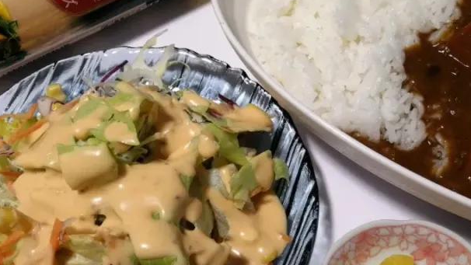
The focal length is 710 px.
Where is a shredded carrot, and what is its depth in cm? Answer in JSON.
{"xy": [52, 263], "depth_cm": 31.0}
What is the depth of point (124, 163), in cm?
31.7
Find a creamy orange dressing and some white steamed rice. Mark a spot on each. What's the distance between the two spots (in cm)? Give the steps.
Creamy orange dressing: pixel (140, 221), depth ≈ 30.4 cm
White steamed rice: pixel (353, 26), depth ≈ 41.0 cm
Gap across the image ≈ 14.4 cm
Depth gap = 41.0 - 30.4 = 10.6 cm
Straight-line distance = √(gap across the image² + depth gap²) = √(14.4² + 10.6²) = 17.9 cm
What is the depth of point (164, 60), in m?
0.382
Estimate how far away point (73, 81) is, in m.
0.388
